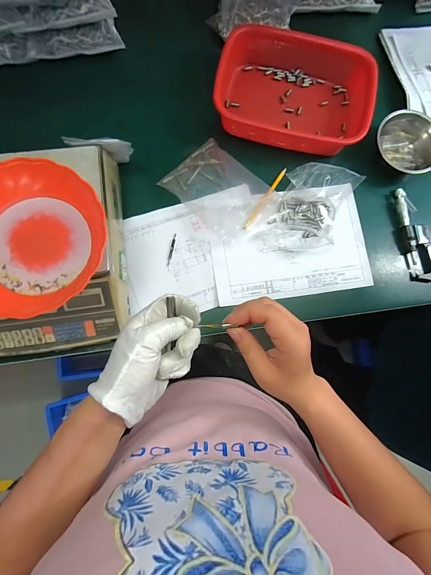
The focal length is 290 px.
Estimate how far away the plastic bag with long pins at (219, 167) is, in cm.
57.3
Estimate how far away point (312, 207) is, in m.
0.508
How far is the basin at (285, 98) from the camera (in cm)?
57.0
